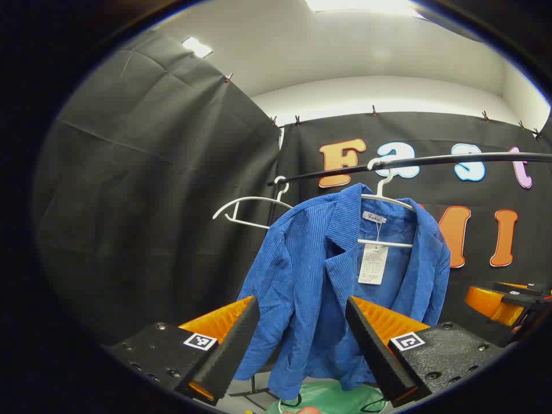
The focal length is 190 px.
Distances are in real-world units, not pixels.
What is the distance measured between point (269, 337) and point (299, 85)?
312.0 cm

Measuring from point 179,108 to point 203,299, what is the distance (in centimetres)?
93.3

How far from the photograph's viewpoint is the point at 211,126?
0.771 m

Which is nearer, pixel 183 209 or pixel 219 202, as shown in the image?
pixel 183 209

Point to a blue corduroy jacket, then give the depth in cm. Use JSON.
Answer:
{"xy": [335, 276], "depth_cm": 24.0}

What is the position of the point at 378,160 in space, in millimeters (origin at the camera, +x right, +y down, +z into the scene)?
(210, -112, 328)

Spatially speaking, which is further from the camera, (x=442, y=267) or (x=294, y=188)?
(x=294, y=188)

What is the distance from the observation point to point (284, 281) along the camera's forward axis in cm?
27.2

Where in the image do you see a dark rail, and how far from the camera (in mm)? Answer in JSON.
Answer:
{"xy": [429, 160], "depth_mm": 234}

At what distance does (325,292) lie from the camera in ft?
0.853

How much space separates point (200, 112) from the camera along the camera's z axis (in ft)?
2.306

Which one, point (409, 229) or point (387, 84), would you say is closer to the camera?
point (409, 229)

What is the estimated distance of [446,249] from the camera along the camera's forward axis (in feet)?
0.763

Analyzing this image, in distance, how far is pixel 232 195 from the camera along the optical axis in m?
0.896

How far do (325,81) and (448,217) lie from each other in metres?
2.552

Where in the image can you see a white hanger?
[380,197]

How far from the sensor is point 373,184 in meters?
0.783

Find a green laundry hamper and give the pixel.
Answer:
(335,401)

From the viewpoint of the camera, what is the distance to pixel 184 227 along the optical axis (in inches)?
26.14

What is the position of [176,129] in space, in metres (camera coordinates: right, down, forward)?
(-0.421, -0.354, 0.613)

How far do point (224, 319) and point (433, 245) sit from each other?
1.146 feet
